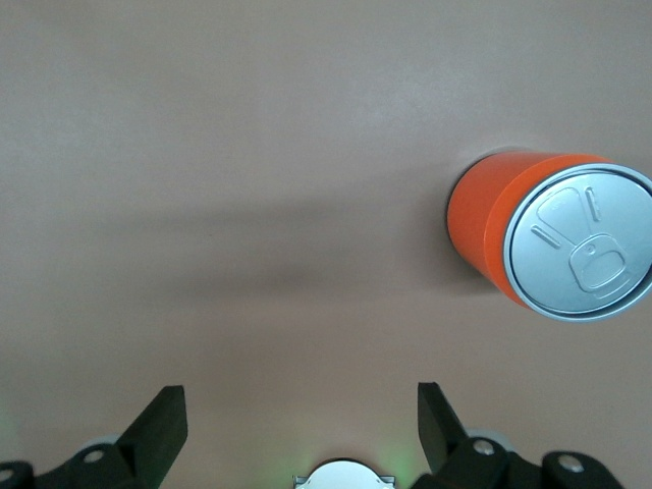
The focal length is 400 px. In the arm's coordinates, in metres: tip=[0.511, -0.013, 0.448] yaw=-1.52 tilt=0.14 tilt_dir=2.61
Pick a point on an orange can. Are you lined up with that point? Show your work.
Orange can: pixel (546, 223)
Spot straight below the gripper: (341, 216)
Error right in the image ~ 0.213 m
Error up in the image ~ 0.024 m
Image right, in the arm's axes = (cos(yaw), sin(yaw)) = (cos(-1.52), sin(-1.52)) = (0.051, -0.999)
Image up, in the arm's axes = (-sin(yaw), cos(yaw)) = (0.999, 0.051)
Move = error right * image right + error up * image up = 0.213 * (0.051, -0.999) + 0.024 * (0.999, 0.051) = (0.035, -0.212) m
Target = tip + move = (0.511, -0.013) + (0.035, -0.212) = (0.546, -0.225) m
Distance to move = sqrt(0.035**2 + (-0.212)**2) = 0.215 m
Lined up (within 0.02 m)? 0.215 >= 0.02, so no
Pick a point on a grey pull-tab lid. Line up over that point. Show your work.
Grey pull-tab lid: pixel (578, 239)
Spot straight below the gripper: (341, 216)
Error right in the image ~ 0.245 m
Error up in the image ~ 0.008 m (measured parallel to the ground, though from here the point appears below the landing spot)
Image right, in the arm's axes = (cos(yaw), sin(yaw)) = (cos(-1.52), sin(-1.52)) = (0.051, -0.999)
Image up, in the arm's axes = (-sin(yaw), cos(yaw)) = (0.999, 0.051)
Move = error right * image right + error up * image up = 0.245 * (0.051, -0.999) + 0.008 * (0.999, 0.051) = (0.020, -0.244) m
Target = tip + move = (0.511, -0.013) + (0.020, -0.244) = (0.531, -0.257) m
Distance to move = sqrt(0.020**2 + (-0.244)**2) = 0.245 m
Lined up before moving (within 0.02 m)? 0.245 >= 0.02, so no
